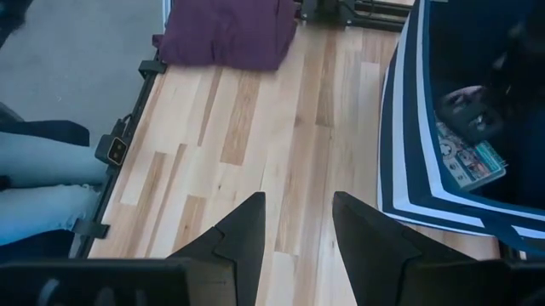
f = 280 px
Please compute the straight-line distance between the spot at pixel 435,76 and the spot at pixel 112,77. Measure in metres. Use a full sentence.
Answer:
The segment joining the spot at pixel 435,76 and the spot at pixel 112,77 has a length of 1.591 m.
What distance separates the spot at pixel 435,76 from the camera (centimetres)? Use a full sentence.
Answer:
The range from the camera to the spot at pixel 435,76 is 60.7 cm.
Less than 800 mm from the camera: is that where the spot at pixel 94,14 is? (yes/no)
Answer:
no
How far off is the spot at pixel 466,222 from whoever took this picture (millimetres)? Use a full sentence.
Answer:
The spot at pixel 466,222 has a depth from the camera of 364 mm.
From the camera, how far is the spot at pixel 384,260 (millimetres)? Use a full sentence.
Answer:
The estimated depth of the spot at pixel 384,260 from the camera is 68 mm.
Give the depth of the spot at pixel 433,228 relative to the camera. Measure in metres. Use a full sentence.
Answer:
The camera sees the spot at pixel 433,228 at a depth of 0.499 m.
